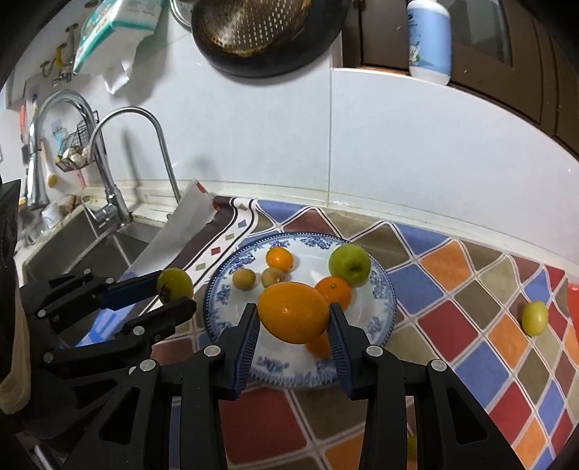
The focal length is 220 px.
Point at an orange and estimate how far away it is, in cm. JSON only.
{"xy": [294, 312], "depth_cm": 9.9}
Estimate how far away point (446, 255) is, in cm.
26.8
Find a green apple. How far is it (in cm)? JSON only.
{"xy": [350, 263], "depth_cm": 23.8}
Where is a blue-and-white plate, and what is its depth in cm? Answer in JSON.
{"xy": [280, 364], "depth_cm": 18.5}
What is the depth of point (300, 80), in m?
0.232
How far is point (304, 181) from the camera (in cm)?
33.3
